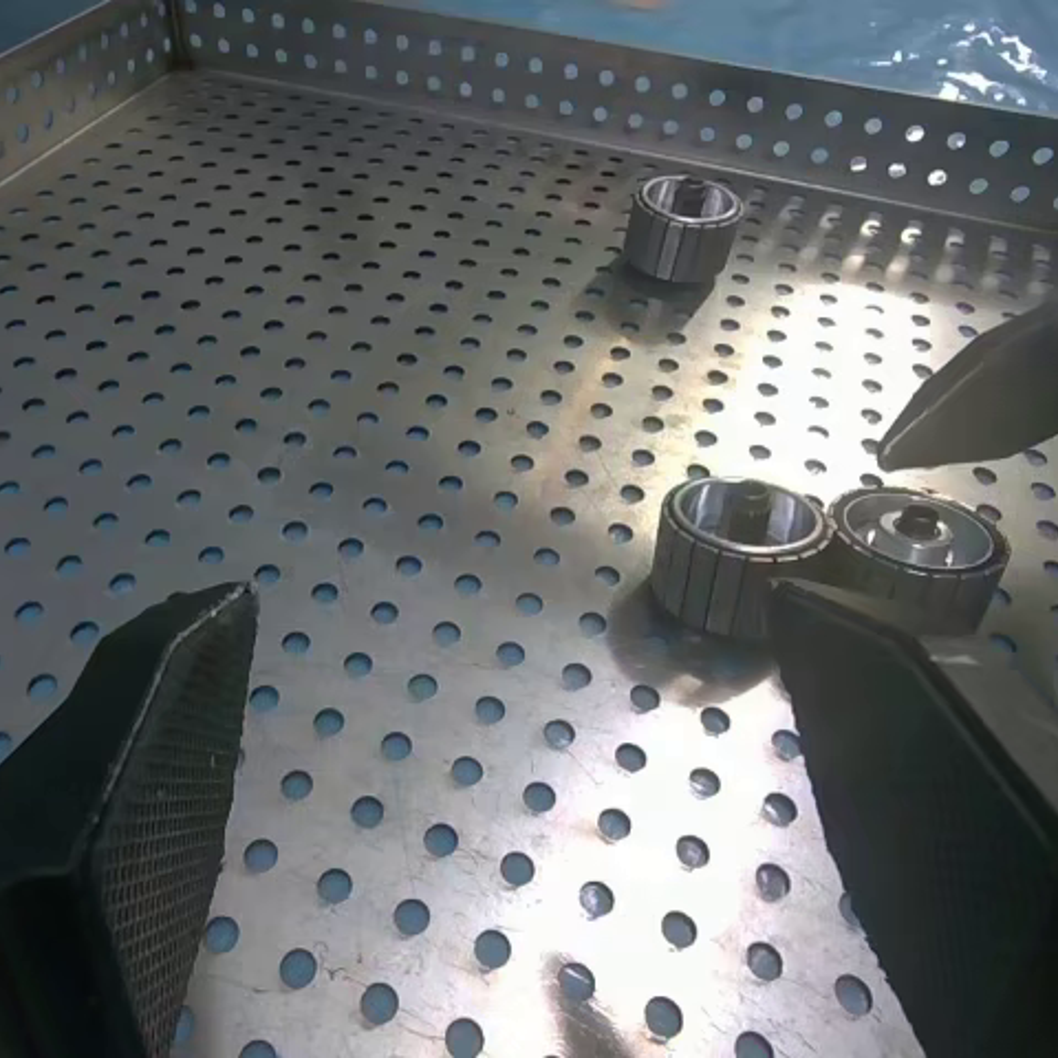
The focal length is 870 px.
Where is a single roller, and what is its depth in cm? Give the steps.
Pixel: (688, 225)
Endpoints: (628, 218), (733, 244)
Span in pixels = sqrt((733 - 628)^2 + (244 - 218)^2) = 108 px
True span ≈ 3.5 cm
Depth = focal length * true span / span in pixels = 870 * 3.5 / 108 = 28.2 cm
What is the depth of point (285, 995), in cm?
14.1
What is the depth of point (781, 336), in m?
0.280
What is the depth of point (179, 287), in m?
0.283
